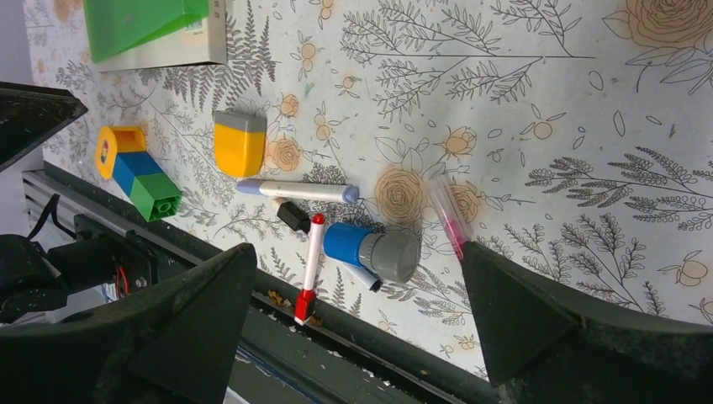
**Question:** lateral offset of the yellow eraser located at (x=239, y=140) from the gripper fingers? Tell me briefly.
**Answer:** 9.8cm left, approximately.

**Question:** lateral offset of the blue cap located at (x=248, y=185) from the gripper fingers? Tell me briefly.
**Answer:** 9.6cm left, approximately.

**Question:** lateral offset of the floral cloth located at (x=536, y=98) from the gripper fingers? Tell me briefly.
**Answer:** 9.8cm right, approximately.

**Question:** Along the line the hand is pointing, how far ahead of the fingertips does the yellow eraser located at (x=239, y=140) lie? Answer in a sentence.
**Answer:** It's 14.9cm.

